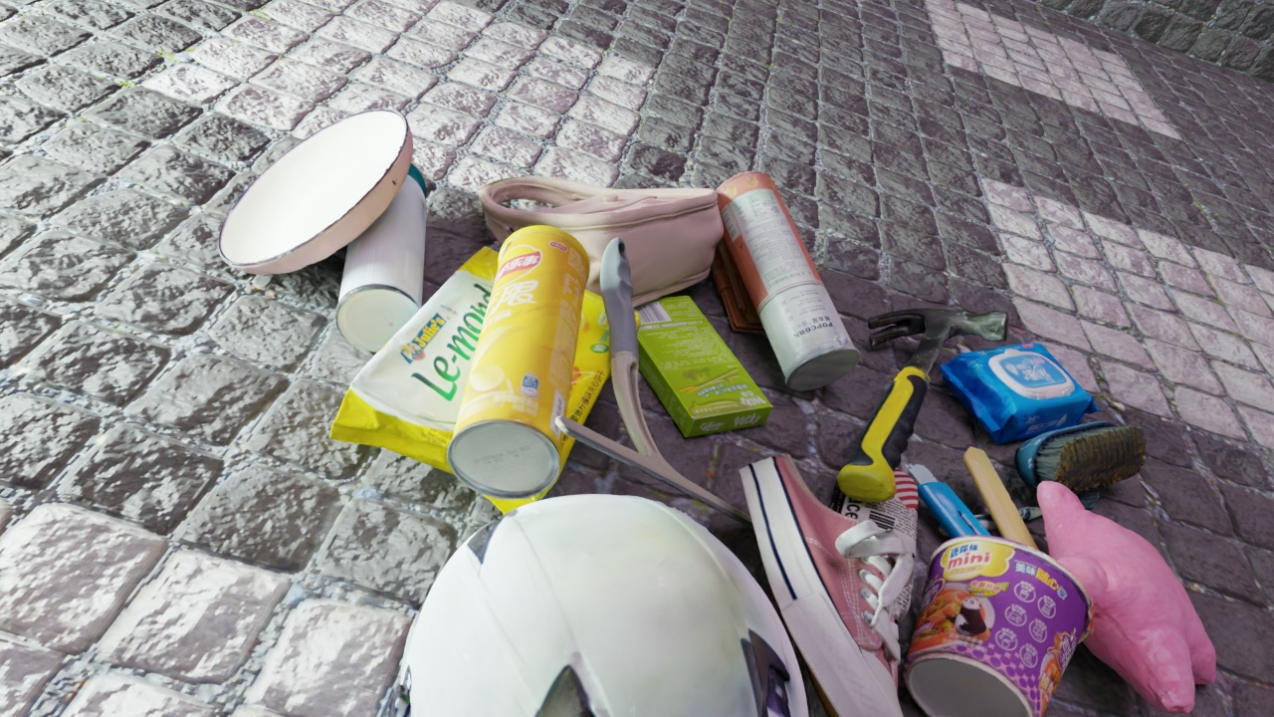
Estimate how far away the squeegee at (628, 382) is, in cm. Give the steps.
Edge pixels: (613, 238), (741, 522)
Real span across the view ~ 23.3 cm
Span in the image = sqrt((741 - 613)**2 + (522 - 238)**2) = 312 px
Focal length ~ 910 px
Depth = focal length * real span / span in the image = 910 * 23.3 / 312 = 68.0 cm
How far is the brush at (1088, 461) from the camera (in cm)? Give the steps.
Edge pixels: (1018, 472), (1146, 443)
Real span across the view ~ 11.9 cm
Span in the image = sqrt((1146 - 1018)**2 + (472 - 443)**2) = 131 px
Depth = focal length * real span / span in the image = 910 * 11.9 / 131 = 82.7 cm
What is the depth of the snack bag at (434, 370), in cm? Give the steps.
Edge pixels: (495, 249), (405, 457)
Real span across the view ~ 17.5 cm
Span in the image = sqrt((495 - 405)**2 + (457 - 249)**2) = 227 px
Depth = focal length * real span / span in the image = 910 * 17.5 / 227 = 70.2 cm
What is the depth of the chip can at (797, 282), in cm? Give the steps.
Edge pixels: (727, 179), (829, 384)
Real span across the view ~ 21.8 cm
Span in the image = sqrt((829 - 727)**2 + (384 - 179)**2) = 229 px
Depth = focal length * real span / span in the image = 910 * 21.8 / 229 = 86.6 cm
